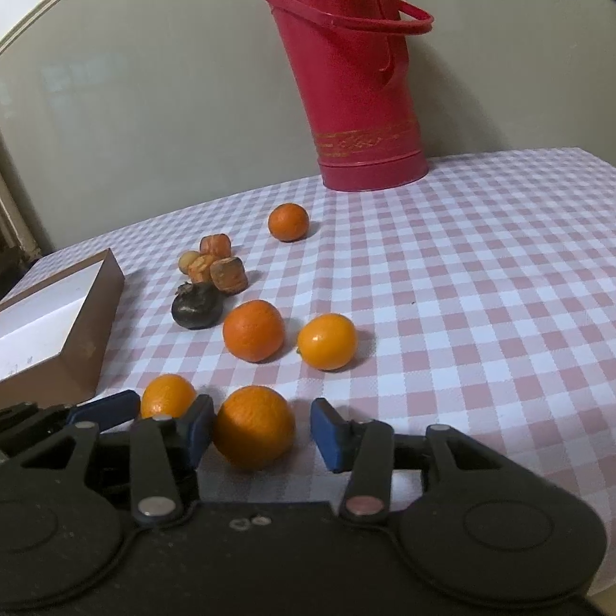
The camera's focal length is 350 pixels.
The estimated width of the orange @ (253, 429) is 3.2 centimetres.
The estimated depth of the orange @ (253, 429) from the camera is 12.5 centimetres.
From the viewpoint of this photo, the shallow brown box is 33.9 centimetres away.
